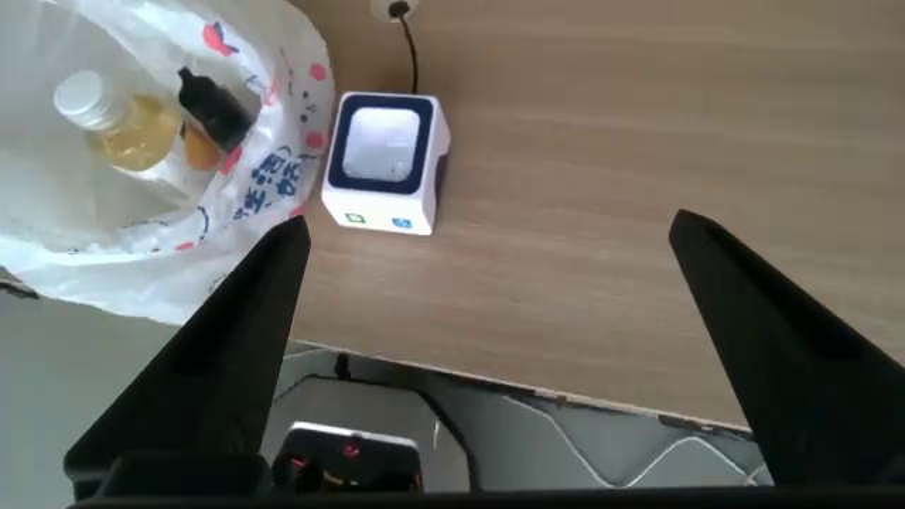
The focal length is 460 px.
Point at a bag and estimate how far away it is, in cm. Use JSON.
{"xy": [120, 255], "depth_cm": 32.5}
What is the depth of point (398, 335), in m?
0.41
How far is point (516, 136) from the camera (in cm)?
46.3
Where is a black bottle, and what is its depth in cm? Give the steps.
Pixel: (208, 101)
Endpoints: (196, 119), (228, 91)
Size in the image = sqrt((228 - 196)**2 + (119 - 91)**2) = 43 px
Physical size ~ 3.5 cm
Distance = focal length * physical size / size in the image = 460 * 3.5 / 43 = 37.4 cm
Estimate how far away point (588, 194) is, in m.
0.43
